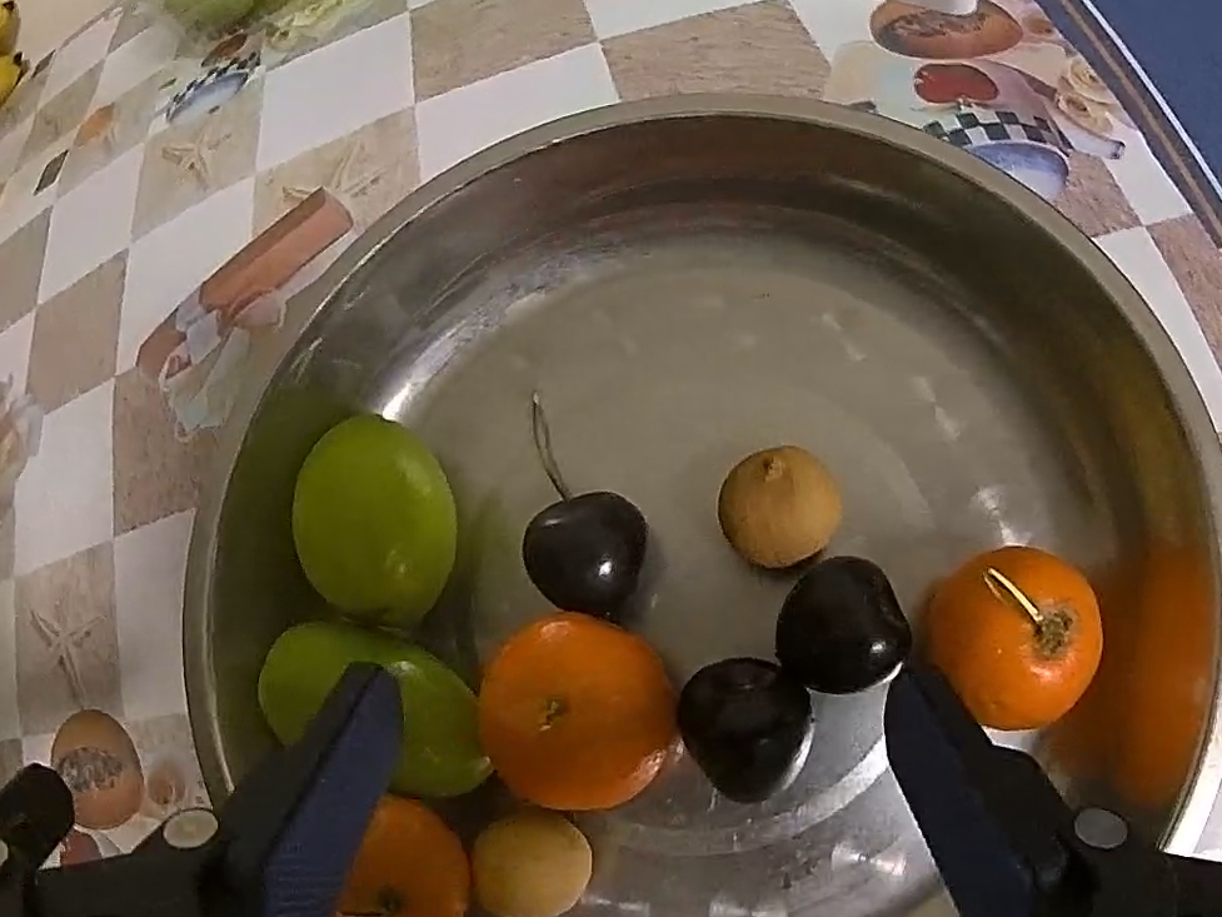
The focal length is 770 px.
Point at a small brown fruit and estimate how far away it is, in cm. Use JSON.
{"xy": [777, 501], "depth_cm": 15.3}
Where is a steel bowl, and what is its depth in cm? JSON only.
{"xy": [707, 280], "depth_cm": 19.3}
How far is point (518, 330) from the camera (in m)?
0.200
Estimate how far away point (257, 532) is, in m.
0.175
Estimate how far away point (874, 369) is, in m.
0.179
